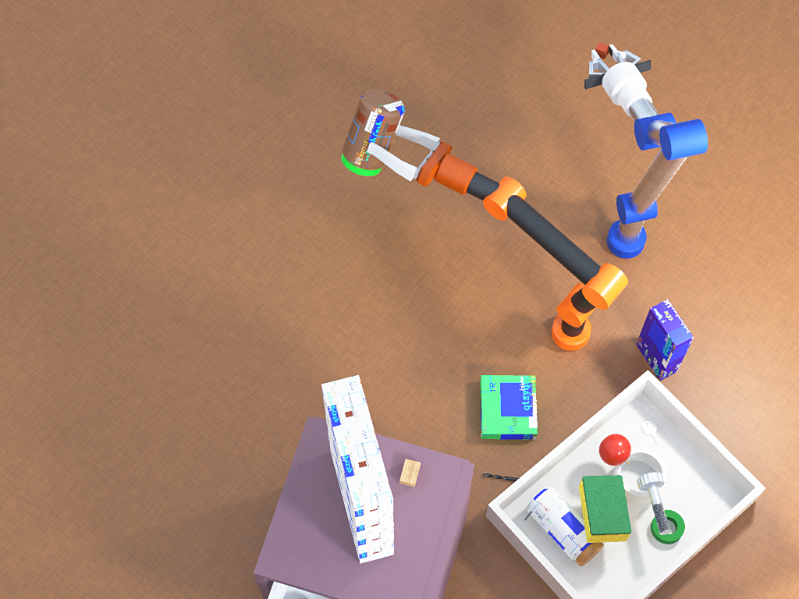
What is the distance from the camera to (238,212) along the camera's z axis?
2.845 m

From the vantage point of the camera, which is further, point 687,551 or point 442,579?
point 687,551

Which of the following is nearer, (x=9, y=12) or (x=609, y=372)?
(x=609, y=372)

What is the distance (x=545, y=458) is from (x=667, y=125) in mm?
644

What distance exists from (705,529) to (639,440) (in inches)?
7.98

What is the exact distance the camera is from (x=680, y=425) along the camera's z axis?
8.610 feet

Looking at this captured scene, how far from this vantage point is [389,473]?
7.461ft

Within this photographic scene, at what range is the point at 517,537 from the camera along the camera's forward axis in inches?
97.96

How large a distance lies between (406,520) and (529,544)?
333 mm

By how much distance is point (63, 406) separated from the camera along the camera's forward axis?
2.669m

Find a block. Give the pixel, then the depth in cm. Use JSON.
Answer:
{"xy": [410, 473], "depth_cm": 226.0}

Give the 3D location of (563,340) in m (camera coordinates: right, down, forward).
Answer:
(0.314, 0.078, 2.689)

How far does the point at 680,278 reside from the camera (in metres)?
2.782

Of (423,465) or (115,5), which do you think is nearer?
(423,465)

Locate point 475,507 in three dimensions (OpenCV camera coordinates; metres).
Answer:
(0.140, 0.383, 2.586)

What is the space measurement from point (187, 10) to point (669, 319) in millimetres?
1263

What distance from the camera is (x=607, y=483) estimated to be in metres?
2.511

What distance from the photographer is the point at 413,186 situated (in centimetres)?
287.1
